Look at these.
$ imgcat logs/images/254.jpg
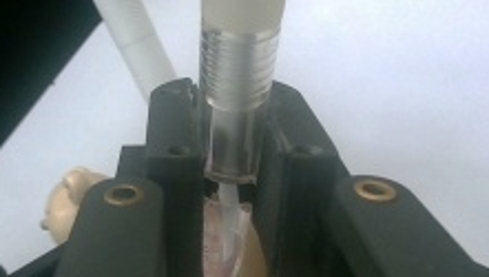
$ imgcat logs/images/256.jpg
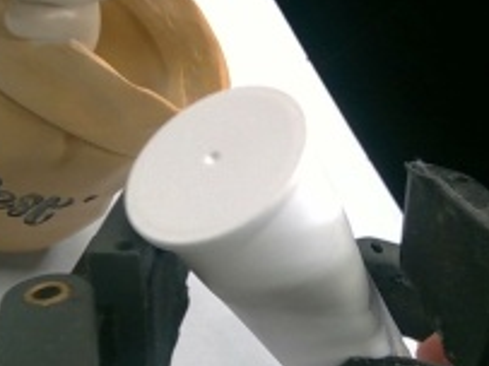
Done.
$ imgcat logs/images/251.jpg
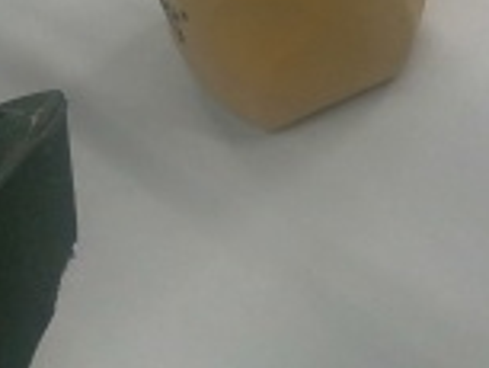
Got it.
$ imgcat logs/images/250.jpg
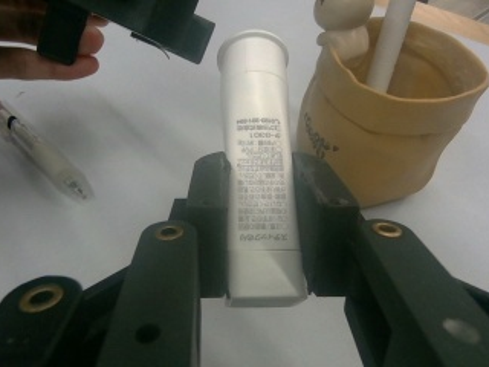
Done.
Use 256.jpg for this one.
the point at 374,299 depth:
9.9 centimeters
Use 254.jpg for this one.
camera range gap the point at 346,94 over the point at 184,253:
16.9 centimeters
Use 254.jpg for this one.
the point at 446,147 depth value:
20.9 centimeters
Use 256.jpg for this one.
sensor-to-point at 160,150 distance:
8.5 centimeters
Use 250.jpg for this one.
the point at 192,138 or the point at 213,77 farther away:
the point at 213,77
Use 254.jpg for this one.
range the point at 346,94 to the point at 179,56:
15.6 centimeters
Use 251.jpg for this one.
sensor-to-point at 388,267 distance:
16.4 centimeters
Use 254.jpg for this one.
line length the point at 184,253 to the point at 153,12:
39.3 centimeters
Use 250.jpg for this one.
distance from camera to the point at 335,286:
7.9 centimeters
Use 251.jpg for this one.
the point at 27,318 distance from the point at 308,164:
11.2 centimeters
